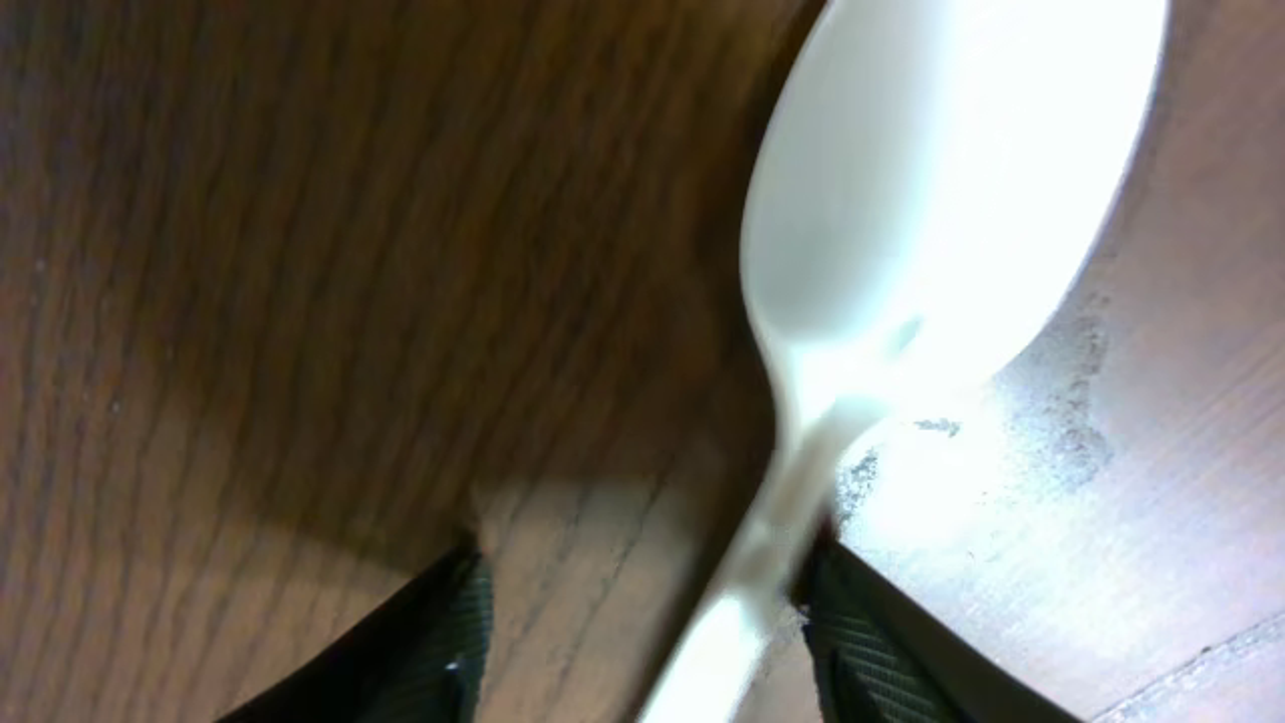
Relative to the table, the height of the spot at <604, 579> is 0.0 cm.
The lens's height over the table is 7.2 cm.
